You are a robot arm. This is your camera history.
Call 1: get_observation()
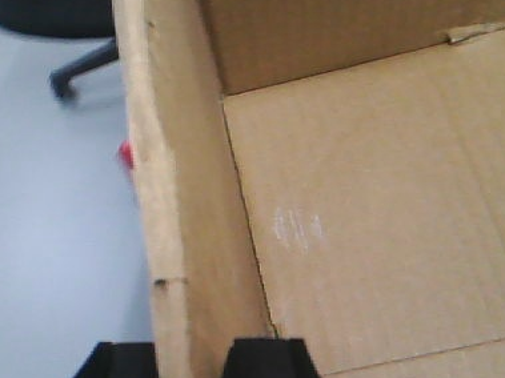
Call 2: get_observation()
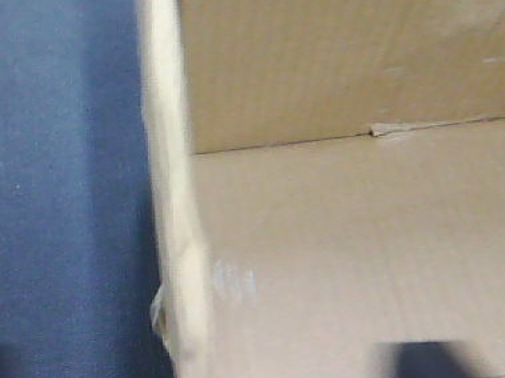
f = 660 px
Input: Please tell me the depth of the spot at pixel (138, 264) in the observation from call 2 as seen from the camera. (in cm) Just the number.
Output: 37.0
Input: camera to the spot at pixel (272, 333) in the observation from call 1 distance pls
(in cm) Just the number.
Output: 30.1
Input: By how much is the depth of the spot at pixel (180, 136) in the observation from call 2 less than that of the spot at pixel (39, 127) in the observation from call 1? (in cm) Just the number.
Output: 131.2
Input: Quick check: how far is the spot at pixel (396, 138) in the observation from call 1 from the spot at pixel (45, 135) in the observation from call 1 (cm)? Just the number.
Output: 120.2
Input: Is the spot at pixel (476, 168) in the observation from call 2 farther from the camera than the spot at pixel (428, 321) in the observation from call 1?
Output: Yes.
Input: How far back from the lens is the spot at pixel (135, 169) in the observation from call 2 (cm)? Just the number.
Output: 39.7
